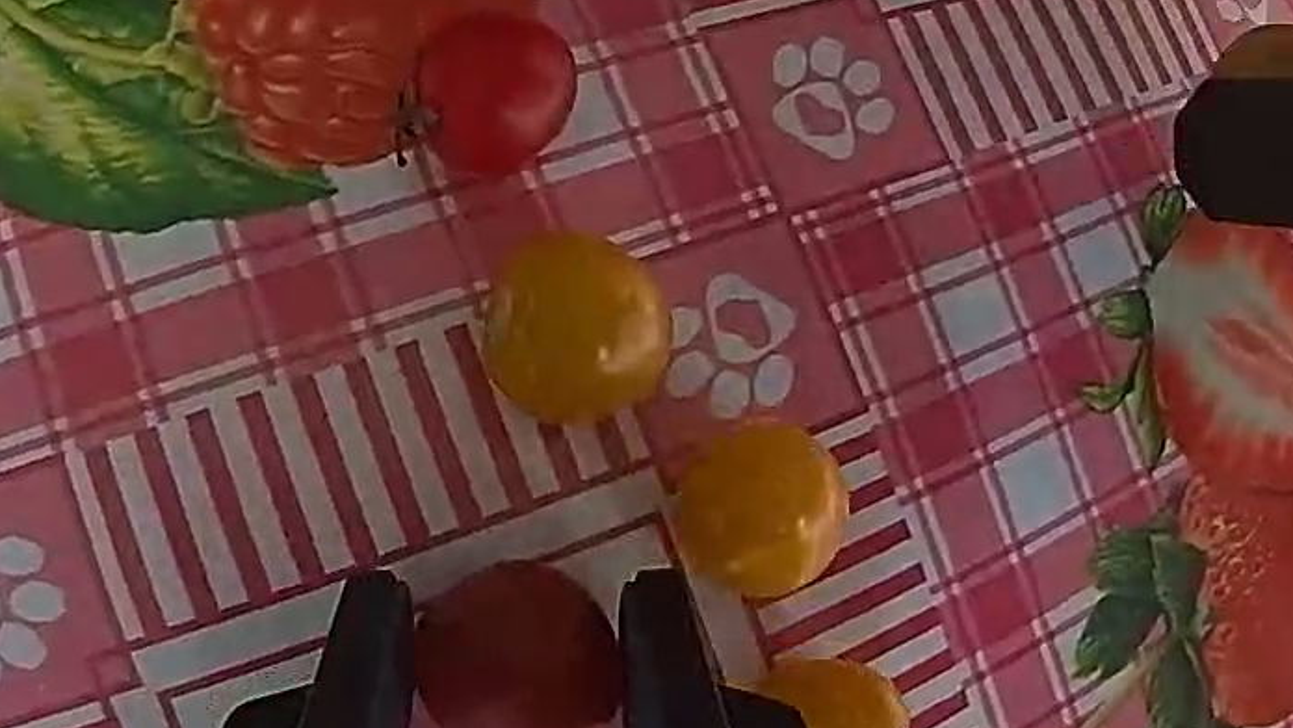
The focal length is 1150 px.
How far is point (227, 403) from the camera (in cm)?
13.4
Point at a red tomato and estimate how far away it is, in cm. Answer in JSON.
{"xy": [519, 663], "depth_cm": 12.1}
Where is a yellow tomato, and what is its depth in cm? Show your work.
Position in the image: (760, 507)
Edges: (757, 416), (757, 604)
Apparent size = 604 - 416 = 188 px
Actual size ≈ 2.3 cm
Distance from the camera = focal length · actual size / apparent size = 1150 · 2.3 / 188 = 14.1 cm
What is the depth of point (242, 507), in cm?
13.2
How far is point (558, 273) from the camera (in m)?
0.128
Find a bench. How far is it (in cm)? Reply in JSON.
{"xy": [970, 195], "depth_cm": 15.8}
